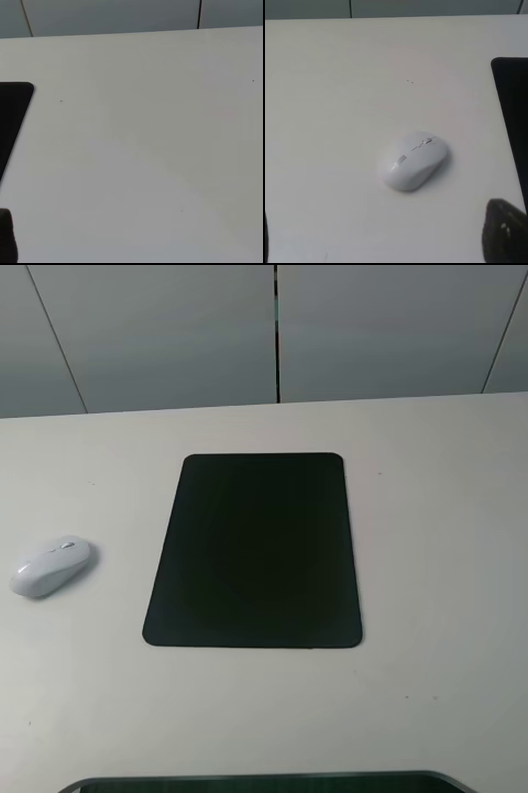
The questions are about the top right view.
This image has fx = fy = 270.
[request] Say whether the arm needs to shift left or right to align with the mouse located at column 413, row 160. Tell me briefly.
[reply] Right!
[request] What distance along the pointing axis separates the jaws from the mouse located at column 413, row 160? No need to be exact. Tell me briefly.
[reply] Around 23 centimeters forward.
